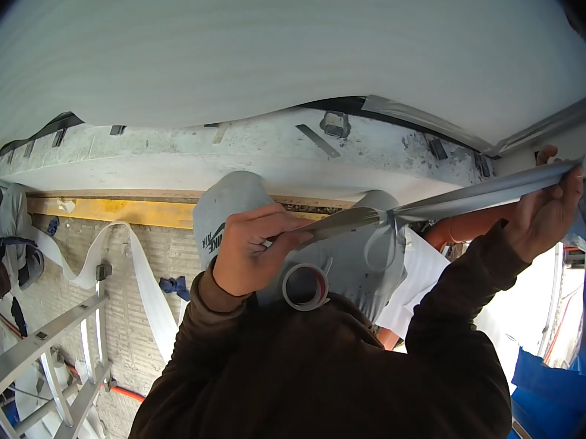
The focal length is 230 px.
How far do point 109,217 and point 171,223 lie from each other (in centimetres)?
31.1

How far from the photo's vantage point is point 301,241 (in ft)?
0.816

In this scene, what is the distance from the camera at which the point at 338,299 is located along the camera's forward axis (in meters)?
0.451

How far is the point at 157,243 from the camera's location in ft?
2.384

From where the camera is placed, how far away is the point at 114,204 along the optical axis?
2.326 feet

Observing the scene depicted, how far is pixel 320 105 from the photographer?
0.428 m

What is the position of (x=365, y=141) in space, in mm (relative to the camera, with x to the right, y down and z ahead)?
(150, -163, 439)

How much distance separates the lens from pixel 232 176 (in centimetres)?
48.2

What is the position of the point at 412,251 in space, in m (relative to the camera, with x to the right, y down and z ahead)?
(0.426, 0.110, 0.730)

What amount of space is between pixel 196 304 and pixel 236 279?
72mm

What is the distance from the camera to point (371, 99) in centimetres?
36.5

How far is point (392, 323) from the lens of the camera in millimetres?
789

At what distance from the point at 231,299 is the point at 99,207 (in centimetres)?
89.2

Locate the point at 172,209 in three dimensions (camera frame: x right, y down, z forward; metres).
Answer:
(-0.420, -0.037, 0.722)

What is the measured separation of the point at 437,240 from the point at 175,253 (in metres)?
1.011

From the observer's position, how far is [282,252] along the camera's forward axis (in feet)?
0.790

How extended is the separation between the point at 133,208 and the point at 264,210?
72.5 cm

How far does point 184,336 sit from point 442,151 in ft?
2.056
